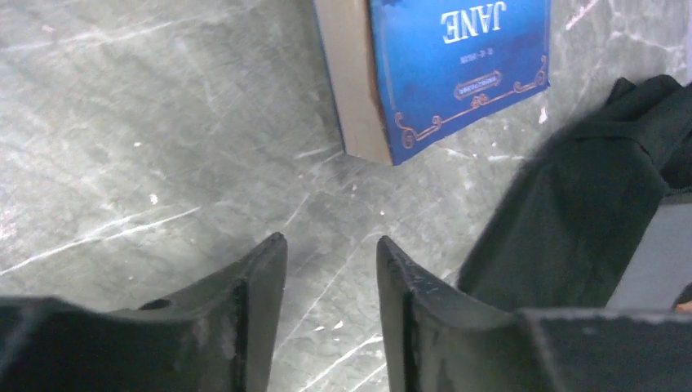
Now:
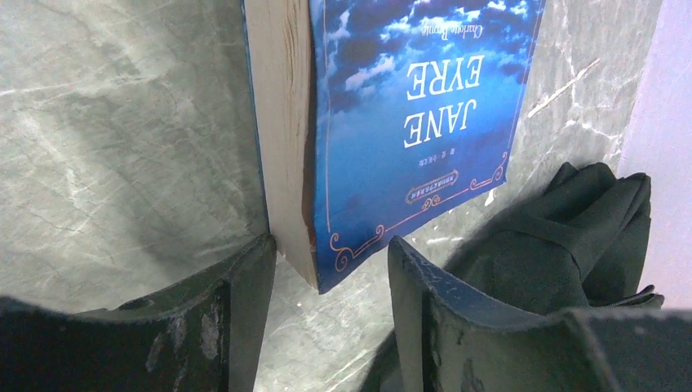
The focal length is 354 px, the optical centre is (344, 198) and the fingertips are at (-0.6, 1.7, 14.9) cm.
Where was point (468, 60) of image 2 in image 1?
out of view
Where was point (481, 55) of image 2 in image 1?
out of view
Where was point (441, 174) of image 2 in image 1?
[483, 73]
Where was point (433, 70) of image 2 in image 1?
out of view
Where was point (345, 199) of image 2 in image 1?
[402, 83]
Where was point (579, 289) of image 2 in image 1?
[655, 173]
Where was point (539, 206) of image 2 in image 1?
[598, 117]
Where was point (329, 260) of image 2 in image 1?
[397, 135]
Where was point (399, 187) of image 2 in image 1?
[446, 81]
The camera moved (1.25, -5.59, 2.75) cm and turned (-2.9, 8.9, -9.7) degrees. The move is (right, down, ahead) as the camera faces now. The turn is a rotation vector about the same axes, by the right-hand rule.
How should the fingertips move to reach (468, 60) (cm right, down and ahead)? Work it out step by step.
Same point in image 1: out of view, so can't triangulate
Depth ≈ 14.6 cm
Right of the camera = (x - centre x) · depth / focal length = (468 - 344) · 14.6 / 354 = 5.1 cm
Down from the camera = (y - centre y) · depth / focal length = (60 - 198) · 14.6 / 354 = -5.7 cm
Offset = (right, down, depth) - fingertips = (5.1, -5.7, 14.6) - (-0.6, 1.7, 14.9) = (5.7, -7.4, -0.3) cm
Between the fingers? no
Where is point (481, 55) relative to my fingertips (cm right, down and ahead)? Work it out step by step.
Same point in image 1: out of view, so can't triangulate
Depth ≈ 15.2 cm
Right of the camera = (x - centre x) · depth / focal length = (481 - 344) · 15.2 / 354 = 5.9 cm
Down from the camera = (y - centre y) · depth / focal length = (55 - 198) · 15.2 / 354 = -6.1 cm
Offset = (right, down, depth) - fingertips = (5.9, -6.1, 15.2) - (-0.6, 1.7, 14.9) = (6.5, -7.8, 0.3) cm
Between the fingers? no
